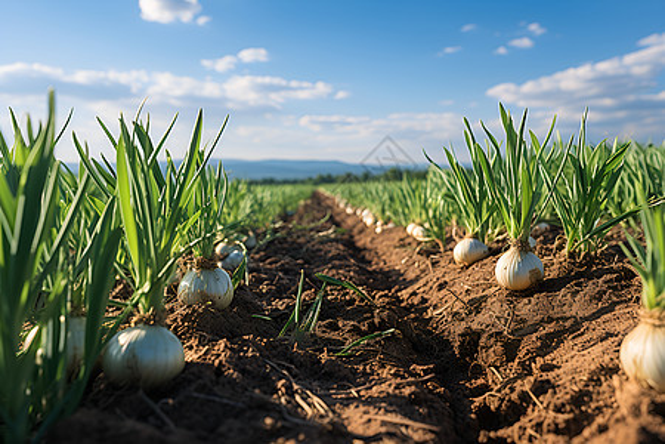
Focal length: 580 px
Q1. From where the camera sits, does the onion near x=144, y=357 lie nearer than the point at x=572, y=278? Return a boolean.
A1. true

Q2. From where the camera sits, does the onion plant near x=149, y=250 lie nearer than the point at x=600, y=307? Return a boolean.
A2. true

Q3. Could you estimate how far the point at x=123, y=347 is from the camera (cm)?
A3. roughly 56.5 cm

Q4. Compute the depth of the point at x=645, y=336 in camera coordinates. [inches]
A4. roughly 21.6 in

